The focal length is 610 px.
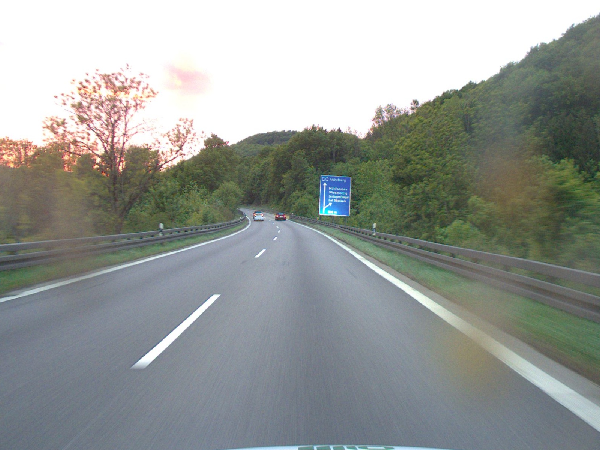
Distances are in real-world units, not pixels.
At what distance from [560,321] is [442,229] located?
97.6 feet

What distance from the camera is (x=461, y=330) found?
8494 millimetres

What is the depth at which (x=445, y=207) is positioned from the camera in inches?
1564

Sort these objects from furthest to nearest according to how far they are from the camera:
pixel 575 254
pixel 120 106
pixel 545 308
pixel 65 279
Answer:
pixel 120 106, pixel 575 254, pixel 65 279, pixel 545 308

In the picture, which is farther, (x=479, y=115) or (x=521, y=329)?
(x=479, y=115)

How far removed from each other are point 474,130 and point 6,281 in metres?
36.0

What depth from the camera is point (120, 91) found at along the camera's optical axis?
4633 cm

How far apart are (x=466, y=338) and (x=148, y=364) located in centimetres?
406

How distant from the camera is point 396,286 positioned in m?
13.9

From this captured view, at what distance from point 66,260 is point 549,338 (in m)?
13.9

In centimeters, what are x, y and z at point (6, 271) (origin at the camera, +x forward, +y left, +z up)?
(1364, 651, -99)

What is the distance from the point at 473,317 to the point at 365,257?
14669 millimetres

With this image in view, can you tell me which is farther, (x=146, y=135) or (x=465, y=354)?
(x=146, y=135)

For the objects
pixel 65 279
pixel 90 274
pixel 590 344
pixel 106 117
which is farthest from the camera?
pixel 106 117

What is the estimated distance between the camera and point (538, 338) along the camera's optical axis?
765 centimetres

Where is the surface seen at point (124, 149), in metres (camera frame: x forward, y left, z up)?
(49.65, 14.28, 5.89)

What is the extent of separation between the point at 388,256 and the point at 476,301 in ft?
36.6

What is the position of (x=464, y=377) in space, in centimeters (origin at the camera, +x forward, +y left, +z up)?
(602, -165, -145)

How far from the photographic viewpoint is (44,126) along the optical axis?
49.6 metres

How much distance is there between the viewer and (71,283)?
1518cm

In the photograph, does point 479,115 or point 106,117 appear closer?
point 479,115

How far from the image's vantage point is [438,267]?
16.5m

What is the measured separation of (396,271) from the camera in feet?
59.6
